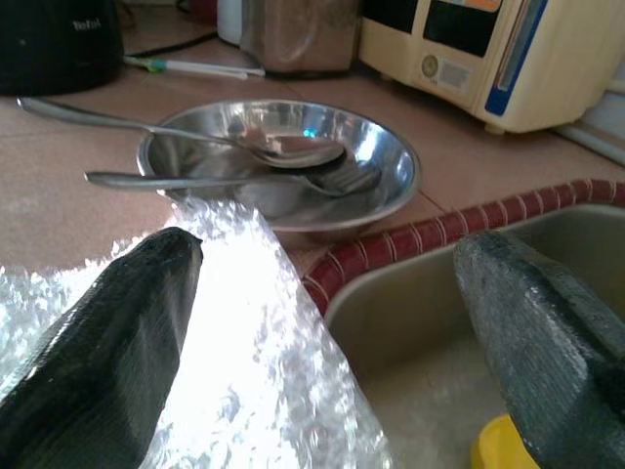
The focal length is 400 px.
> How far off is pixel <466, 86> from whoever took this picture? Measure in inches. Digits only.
13.0
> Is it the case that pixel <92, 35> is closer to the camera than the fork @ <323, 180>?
nope
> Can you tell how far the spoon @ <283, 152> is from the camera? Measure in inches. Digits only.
10.6
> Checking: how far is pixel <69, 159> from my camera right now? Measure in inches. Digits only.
10.4
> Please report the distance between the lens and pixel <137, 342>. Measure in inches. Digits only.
2.5
